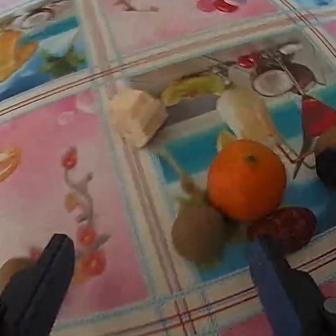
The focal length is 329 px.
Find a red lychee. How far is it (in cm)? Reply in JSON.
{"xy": [281, 227], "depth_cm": 12.2}
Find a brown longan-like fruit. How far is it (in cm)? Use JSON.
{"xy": [199, 231], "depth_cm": 12.2}
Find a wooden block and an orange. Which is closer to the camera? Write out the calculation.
Wooden block: pixel (137, 116), depth ≈ 15.1 cm
Orange: pixel (246, 179), depth ≈ 12.1 cm
Compare the depths: 12.1 < 15.1
Closer: orange
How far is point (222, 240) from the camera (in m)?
0.126
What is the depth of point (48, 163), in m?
0.170
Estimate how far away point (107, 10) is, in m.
0.241
